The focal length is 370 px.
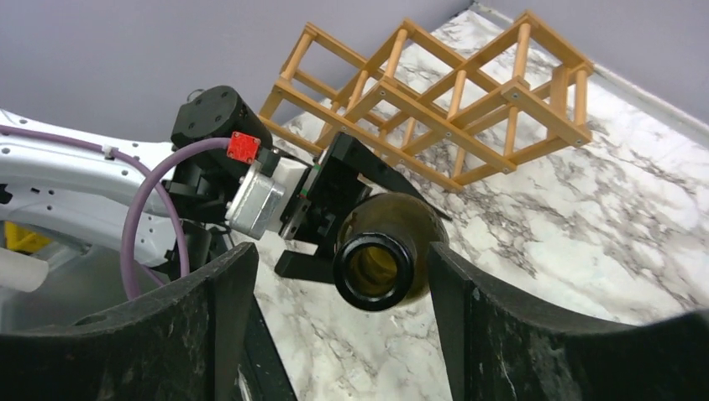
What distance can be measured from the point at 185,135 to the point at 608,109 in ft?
2.159

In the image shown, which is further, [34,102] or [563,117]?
[34,102]

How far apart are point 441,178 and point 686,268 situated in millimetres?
338

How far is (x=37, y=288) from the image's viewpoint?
30.01 inches

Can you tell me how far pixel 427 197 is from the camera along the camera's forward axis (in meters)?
0.621

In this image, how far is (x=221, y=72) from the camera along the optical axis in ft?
2.305

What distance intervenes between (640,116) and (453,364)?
0.675 metres

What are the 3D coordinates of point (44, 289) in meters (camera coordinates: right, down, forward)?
(-0.656, 0.189, 0.764)

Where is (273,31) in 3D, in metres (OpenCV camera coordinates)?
(-0.155, -0.324, 0.697)

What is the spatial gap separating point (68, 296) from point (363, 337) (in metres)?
0.629

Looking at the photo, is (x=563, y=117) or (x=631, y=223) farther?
(x=631, y=223)

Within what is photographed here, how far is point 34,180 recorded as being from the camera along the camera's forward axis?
0.361 metres

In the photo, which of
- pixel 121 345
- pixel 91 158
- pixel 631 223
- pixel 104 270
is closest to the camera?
pixel 121 345

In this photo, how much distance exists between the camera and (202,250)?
560 millimetres

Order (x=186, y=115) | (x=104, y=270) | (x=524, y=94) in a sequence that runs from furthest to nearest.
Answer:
(x=104, y=270)
(x=524, y=94)
(x=186, y=115)

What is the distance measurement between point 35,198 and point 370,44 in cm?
67.5

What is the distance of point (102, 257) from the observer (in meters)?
0.764

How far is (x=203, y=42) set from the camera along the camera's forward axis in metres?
0.650

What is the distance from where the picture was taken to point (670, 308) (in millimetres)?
448

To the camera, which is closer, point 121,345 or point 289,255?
point 121,345

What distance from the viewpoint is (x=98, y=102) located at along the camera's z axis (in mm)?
633

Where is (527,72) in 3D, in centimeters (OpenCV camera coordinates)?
(33.3, -24.7, 69.7)

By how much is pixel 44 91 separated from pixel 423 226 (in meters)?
0.687
